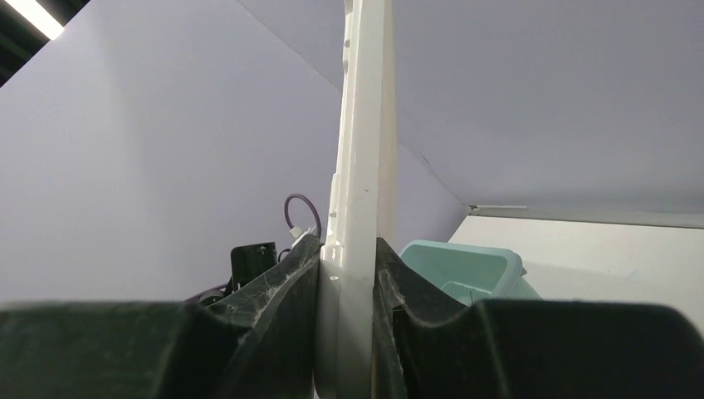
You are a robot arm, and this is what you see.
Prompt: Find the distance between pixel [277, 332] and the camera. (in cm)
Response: ~6.2 cm

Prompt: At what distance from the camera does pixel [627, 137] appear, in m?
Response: ~0.435 m

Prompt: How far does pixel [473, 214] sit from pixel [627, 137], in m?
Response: ~0.455 m

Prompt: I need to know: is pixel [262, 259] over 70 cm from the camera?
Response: No

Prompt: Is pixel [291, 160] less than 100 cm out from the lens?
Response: Yes

